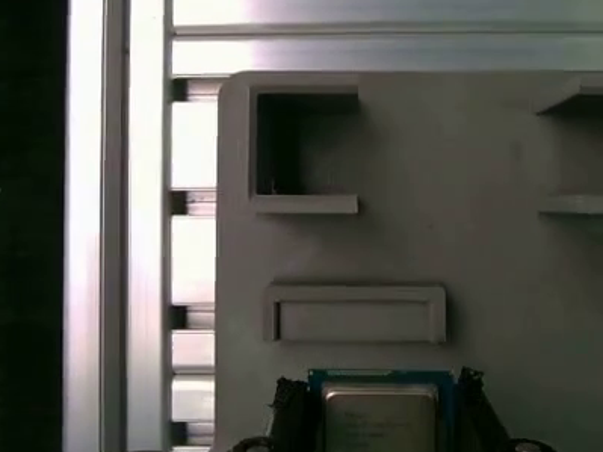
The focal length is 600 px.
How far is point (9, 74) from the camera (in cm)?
106.7
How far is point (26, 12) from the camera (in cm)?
107.2
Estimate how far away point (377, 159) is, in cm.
20.5
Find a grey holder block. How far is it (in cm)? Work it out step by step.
Position in the image: (304, 312)
Opposite edges: (265, 314), (445, 314)
Apparent span = 445 − 265 = 180 px
Real span ≈ 5.7 cm
Depth = focal length × real span ÷ apparent span = 600 × 5.7 ÷ 180 = 19.0 cm
